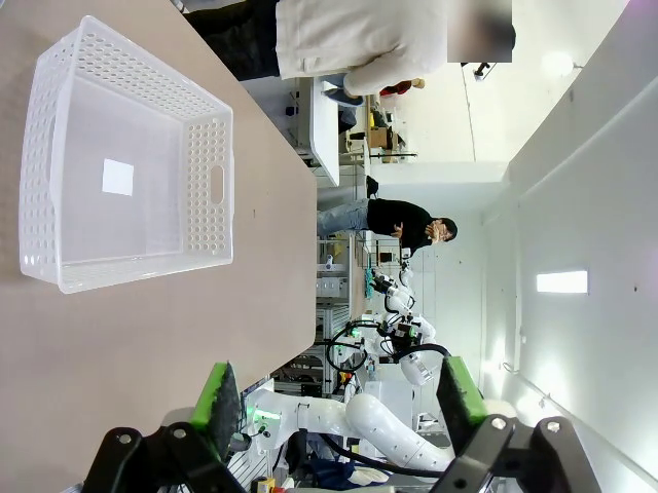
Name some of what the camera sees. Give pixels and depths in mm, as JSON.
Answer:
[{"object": "white square label", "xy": [118, 178], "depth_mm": 360}]

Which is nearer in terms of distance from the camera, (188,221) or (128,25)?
(128,25)

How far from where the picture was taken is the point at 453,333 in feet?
14.897

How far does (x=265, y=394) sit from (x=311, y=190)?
0.675 m

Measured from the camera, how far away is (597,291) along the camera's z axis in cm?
200.3

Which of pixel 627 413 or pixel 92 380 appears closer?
pixel 92 380

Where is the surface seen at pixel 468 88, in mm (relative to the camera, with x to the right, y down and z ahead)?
(1408, -1647, 3340)

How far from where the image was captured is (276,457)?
1.220 meters

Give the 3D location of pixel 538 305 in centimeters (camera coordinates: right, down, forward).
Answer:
(189.8, 48.7, 299.4)

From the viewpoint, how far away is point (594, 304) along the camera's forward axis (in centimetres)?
203.2

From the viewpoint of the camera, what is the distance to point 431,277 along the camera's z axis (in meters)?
4.675

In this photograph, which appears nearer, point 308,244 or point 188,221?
point 188,221

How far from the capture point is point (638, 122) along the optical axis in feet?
4.892

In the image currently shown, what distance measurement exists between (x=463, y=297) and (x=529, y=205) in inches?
64.79

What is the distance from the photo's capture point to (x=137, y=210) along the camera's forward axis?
1.290 ft

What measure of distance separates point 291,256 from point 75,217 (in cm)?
72.4

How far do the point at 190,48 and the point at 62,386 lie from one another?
0.480 m

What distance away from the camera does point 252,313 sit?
0.733 metres
